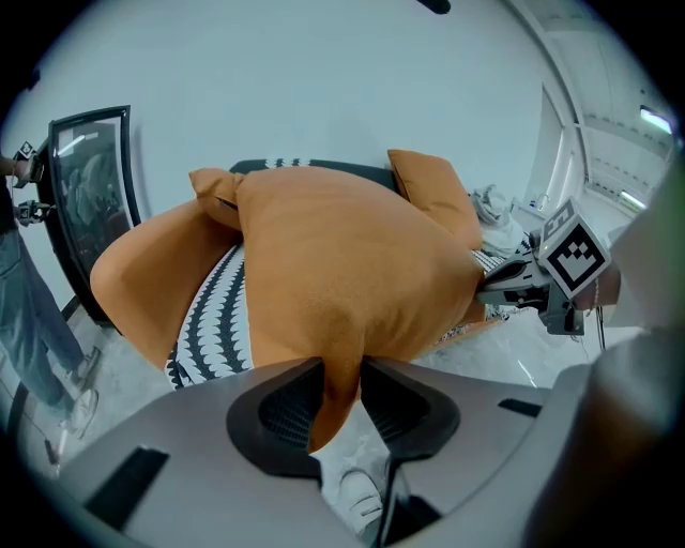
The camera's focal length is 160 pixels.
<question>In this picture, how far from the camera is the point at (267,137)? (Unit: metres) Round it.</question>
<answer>Close to 0.52 metres.</answer>
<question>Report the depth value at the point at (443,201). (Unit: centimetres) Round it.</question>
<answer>About 57 centimetres.</answer>
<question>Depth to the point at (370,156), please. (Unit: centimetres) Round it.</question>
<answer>The camera is 66 centimetres from the point at (370,156).</answer>
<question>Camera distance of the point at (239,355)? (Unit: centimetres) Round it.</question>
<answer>Its depth is about 21 centimetres.</answer>
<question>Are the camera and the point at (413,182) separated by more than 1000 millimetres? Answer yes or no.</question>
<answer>No.</answer>
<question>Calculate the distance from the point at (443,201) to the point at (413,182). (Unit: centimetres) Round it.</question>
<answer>It comes to 15 centimetres.</answer>
